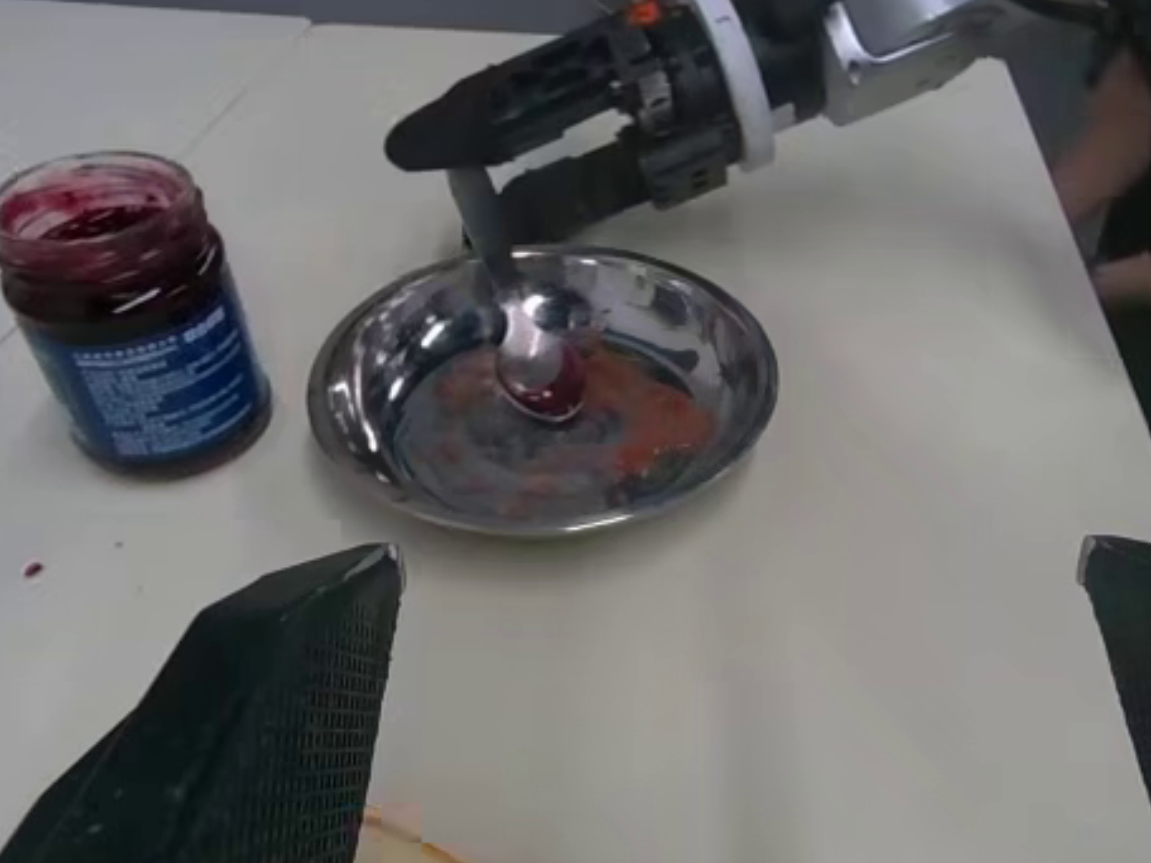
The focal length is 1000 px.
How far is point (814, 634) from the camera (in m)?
0.259
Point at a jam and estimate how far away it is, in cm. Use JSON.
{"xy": [112, 253], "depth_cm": 24.9}
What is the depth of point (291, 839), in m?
0.073
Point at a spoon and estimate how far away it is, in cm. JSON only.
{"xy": [538, 364], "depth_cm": 32.0}
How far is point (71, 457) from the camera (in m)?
0.302
